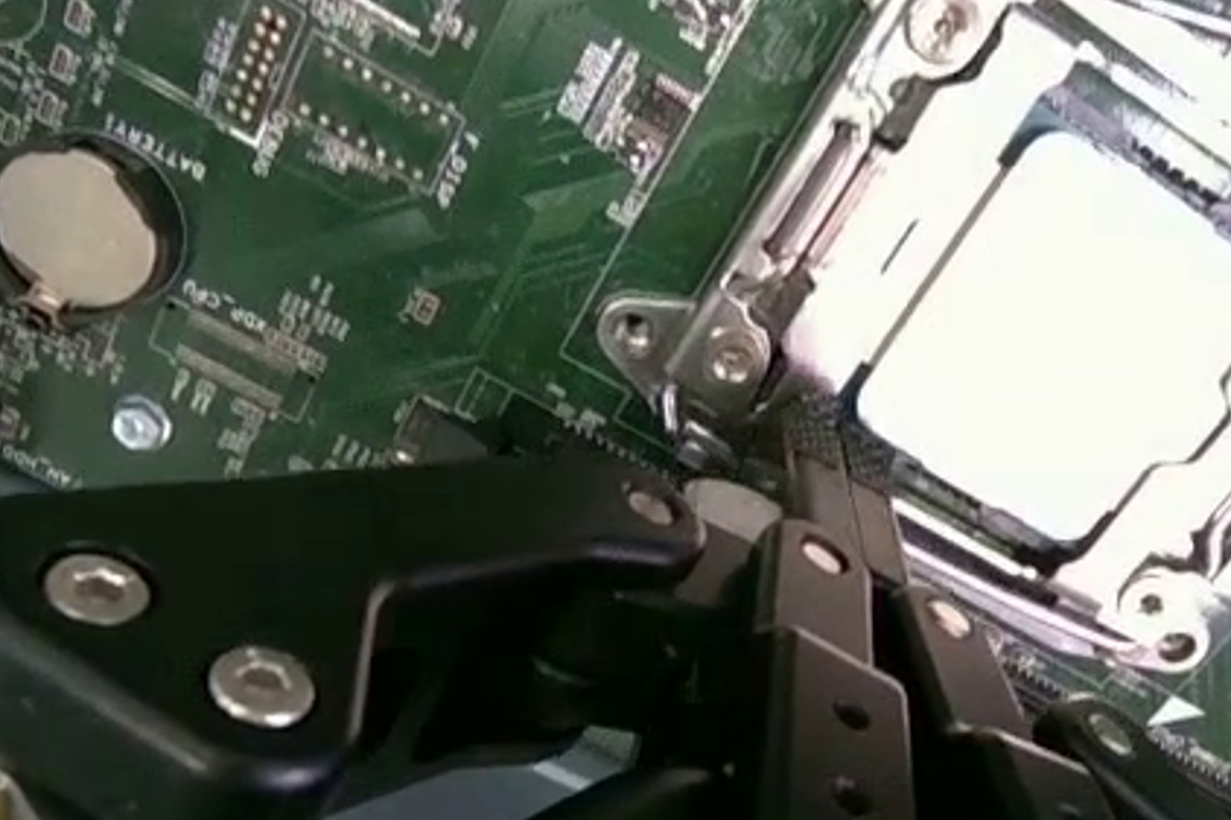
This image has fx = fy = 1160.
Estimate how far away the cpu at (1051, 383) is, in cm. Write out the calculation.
Real span ≈ 4.4 cm
Edges: (976, 494), (1180, 195)
Span in pixels = √((1180 - 976)² + (494 - 195)²) = 362 px
Distance from the camera = focal length × real span / span in pixels = 1160 × 4.4 / 362 = 14.1 cm
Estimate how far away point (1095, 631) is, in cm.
17.1
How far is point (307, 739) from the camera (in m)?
0.071
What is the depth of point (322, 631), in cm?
7.9
